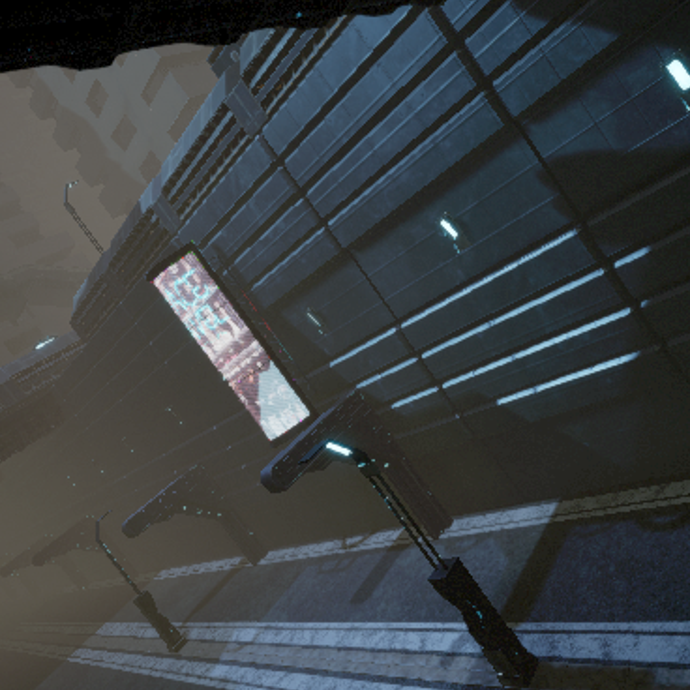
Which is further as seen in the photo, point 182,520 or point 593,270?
point 182,520

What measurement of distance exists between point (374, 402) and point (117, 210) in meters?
39.8

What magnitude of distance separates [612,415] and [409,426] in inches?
238

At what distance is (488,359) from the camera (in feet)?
46.2

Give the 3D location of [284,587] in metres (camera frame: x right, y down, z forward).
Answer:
(-1.91, 8.43, 23.22)

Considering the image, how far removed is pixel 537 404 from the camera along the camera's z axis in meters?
13.8

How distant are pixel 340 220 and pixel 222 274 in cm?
591

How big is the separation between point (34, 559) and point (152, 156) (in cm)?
2615

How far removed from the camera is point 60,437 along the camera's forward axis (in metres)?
38.0

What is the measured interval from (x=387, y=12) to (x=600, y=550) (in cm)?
1112

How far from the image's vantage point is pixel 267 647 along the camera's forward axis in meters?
19.9

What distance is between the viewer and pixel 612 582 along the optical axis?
11485mm

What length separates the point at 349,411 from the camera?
17.5 meters

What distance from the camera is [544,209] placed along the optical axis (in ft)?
36.9

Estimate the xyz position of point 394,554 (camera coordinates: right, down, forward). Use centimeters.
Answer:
(167, 625, 1924)

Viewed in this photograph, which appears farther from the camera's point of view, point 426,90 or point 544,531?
point 544,531

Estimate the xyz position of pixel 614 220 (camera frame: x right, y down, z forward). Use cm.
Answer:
(495, -229, 1022)

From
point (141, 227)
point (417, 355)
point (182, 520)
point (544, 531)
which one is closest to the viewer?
point (544, 531)

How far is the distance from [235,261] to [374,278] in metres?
5.18

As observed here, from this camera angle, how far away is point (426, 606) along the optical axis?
50.8 feet

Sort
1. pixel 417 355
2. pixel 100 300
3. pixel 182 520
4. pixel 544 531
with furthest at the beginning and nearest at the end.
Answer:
pixel 182 520 → pixel 100 300 → pixel 417 355 → pixel 544 531

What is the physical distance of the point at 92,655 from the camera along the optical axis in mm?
32915

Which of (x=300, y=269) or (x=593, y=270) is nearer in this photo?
(x=593, y=270)
